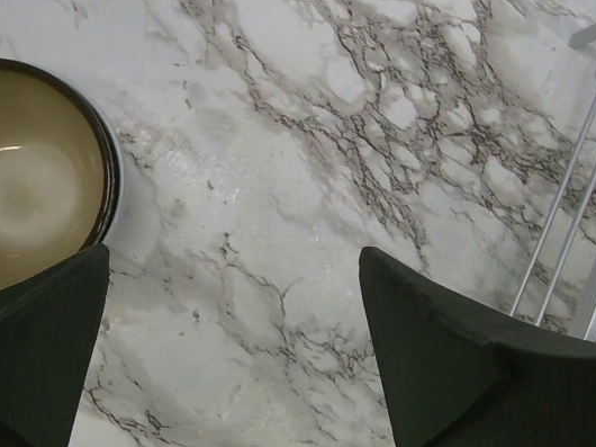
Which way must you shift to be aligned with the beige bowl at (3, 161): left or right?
left
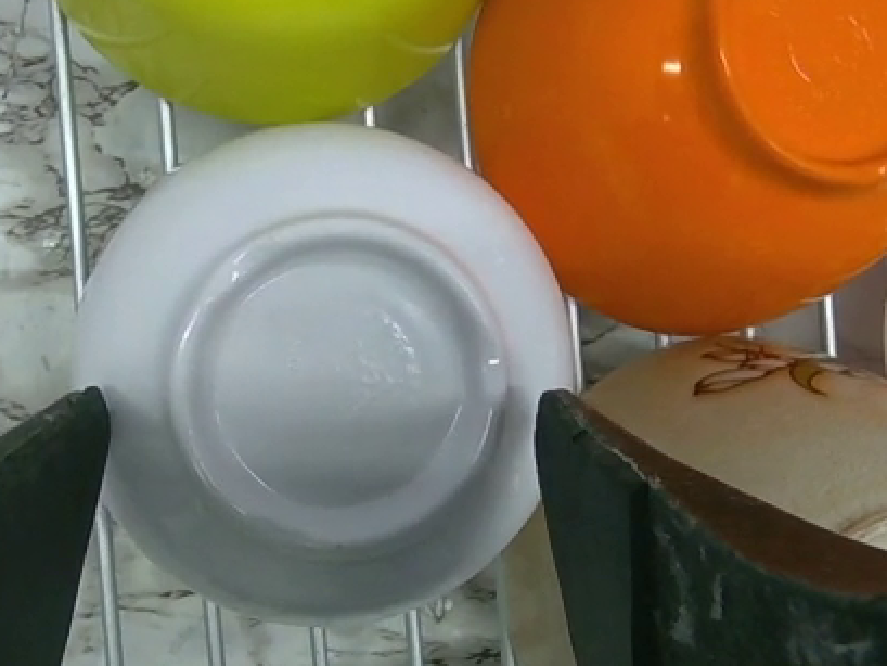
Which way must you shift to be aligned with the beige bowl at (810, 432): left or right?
right
